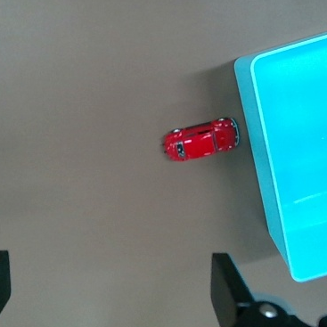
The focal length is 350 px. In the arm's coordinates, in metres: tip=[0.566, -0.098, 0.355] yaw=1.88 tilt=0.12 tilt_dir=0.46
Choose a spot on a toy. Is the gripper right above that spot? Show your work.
Toy: at (200, 141)
Where the gripper would land: (122, 119)
Error right in the image: about 0.110 m
Error up in the image: about -0.028 m
Image right, in the arm's axes = (cos(yaw), sin(yaw)) = (cos(1.88), sin(1.88)) = (-0.304, 0.953)
Image up, in the arm's axes = (-sin(yaw), cos(yaw)) = (-0.953, -0.304)
Move = error right * image right + error up * image up = 0.110 * (-0.304, 0.953) + (-0.028) * (-0.953, -0.304) = (-0.007, 0.113) m
Target = tip + move = (0.566, -0.098) + (-0.007, 0.113) = (0.559, 0.015) m
Length of the move = sqrt((-0.007)^2 + 0.113^2) = 0.113 m
Lined up (within 0.02 m)? 0.113 >= 0.02, so no
